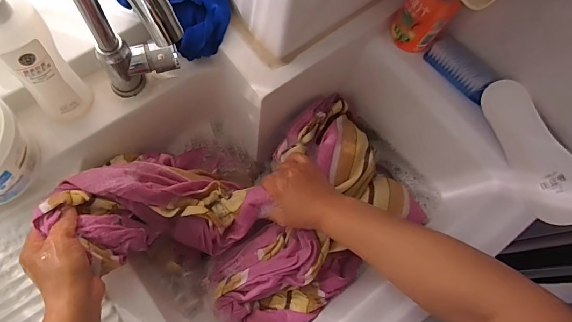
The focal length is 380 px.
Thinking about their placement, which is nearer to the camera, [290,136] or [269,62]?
[269,62]

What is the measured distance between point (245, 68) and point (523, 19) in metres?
0.354

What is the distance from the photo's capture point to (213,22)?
0.497 m

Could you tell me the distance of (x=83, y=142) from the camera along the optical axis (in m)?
0.489

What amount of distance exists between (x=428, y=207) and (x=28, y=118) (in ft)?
1.979

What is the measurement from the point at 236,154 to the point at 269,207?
171mm

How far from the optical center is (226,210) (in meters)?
0.517

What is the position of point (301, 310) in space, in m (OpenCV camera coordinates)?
(0.020, 0.202, 0.510)

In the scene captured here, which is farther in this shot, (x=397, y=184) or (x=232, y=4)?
(x=397, y=184)

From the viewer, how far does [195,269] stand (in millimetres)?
555

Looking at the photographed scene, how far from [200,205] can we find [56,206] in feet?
0.564

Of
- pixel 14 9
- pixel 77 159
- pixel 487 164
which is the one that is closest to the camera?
pixel 14 9

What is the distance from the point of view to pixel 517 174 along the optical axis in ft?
1.767

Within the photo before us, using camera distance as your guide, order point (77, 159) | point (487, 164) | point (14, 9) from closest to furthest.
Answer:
point (14, 9), point (77, 159), point (487, 164)

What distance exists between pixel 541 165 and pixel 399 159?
0.195m

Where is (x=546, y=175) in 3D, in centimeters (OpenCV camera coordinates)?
(33.8, 2.0, 53.3)

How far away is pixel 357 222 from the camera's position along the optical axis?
0.453 metres

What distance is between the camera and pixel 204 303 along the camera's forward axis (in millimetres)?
521

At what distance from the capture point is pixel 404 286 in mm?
421

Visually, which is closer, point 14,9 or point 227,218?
point 14,9

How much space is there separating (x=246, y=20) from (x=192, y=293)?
403mm

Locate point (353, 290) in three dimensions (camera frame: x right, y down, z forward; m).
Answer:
(0.091, 0.180, 0.532)

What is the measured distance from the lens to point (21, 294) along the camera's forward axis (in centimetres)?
42.5
